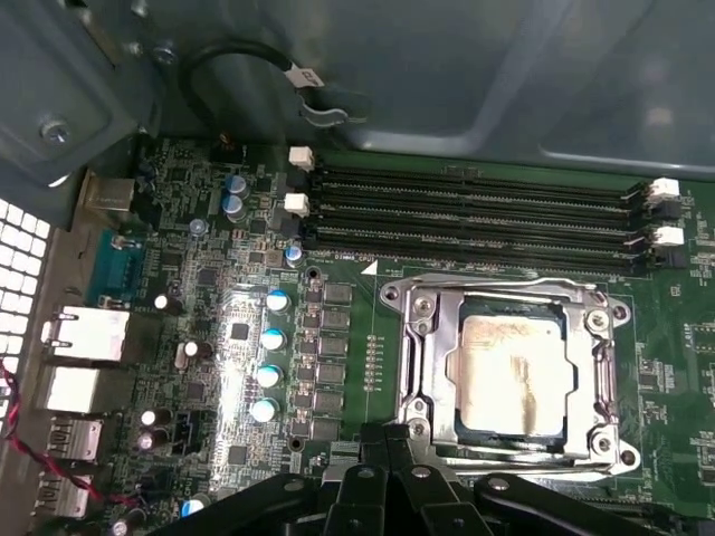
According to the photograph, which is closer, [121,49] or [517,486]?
[517,486]

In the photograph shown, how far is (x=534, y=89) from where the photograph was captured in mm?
149

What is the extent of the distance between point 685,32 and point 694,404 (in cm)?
13.6

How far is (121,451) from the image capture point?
163 mm

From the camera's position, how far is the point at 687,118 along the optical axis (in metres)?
0.158

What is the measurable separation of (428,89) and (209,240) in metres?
0.104

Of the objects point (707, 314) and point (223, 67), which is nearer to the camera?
point (223, 67)

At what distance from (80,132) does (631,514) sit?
0.738 ft

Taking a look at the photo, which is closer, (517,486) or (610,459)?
(517,486)

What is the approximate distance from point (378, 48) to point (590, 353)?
0.446 feet

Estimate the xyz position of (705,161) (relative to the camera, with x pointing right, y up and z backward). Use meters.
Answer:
(0.148, 0.047, -0.185)

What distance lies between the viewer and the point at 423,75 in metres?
0.151

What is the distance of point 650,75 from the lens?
13.8 cm

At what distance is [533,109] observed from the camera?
160 mm

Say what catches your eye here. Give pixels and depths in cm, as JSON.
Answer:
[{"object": "cpu cover", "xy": [585, 385], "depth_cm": 16.7}, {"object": "green motherboard", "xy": [223, 369], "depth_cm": 17.1}]

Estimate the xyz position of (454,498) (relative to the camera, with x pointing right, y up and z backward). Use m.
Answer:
(0.022, -0.050, -0.098)

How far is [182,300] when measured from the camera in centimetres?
17.7

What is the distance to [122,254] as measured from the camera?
17.5 cm
